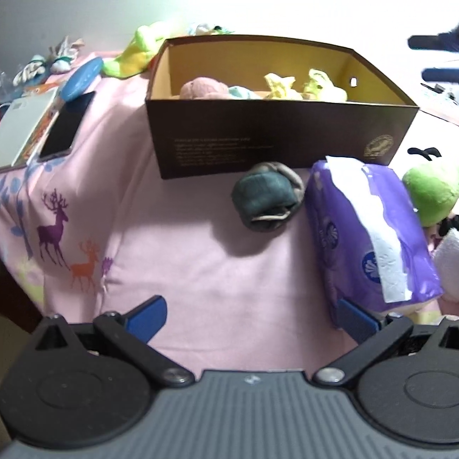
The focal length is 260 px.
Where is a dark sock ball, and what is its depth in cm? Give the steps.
Pixel: (266, 201)
Edge pixels: (240, 219), (294, 171)
Span in the image = sqrt((294 - 240)**2 + (219 - 171)**2) = 72 px
Real span ~ 7.2 cm
Depth = focal length * real span / span in the image = 260 * 7.2 / 72 = 26.0 cm
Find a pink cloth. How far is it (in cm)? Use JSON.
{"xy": [210, 275], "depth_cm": 24.4}
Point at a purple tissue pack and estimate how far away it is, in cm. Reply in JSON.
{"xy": [370, 233], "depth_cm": 18.5}
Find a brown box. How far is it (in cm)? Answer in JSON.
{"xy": [281, 137], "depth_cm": 26.4}
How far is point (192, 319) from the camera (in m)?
0.221
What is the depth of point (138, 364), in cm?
6.1
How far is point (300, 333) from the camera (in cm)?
22.3
